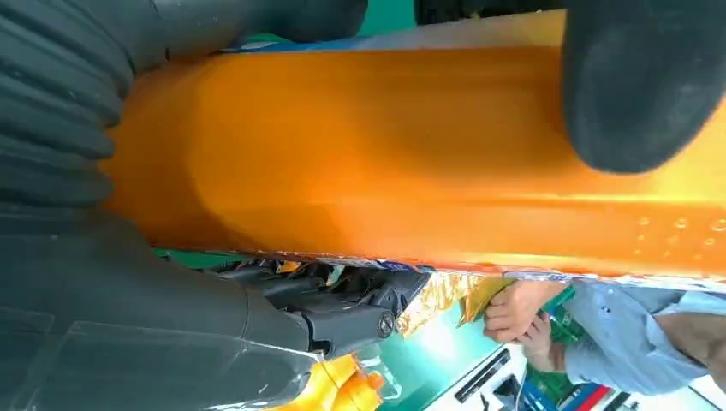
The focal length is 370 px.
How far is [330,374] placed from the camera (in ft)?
1.183

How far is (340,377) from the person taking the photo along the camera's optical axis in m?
0.367

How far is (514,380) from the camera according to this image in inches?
41.99

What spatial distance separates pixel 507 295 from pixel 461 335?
0.397 feet

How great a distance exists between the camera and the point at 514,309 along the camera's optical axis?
0.585m

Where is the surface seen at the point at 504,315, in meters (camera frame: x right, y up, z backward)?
(0.225, -0.172, -0.589)

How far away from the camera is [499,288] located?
616mm

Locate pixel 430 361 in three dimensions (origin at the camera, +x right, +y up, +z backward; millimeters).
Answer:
(115, -267, -641)

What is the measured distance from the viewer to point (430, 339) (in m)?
0.587

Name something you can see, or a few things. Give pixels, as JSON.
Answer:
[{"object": "bottle", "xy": [385, 154]}]

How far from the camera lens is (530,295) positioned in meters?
0.589

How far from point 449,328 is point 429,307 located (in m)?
0.136

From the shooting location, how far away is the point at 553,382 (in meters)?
2.393
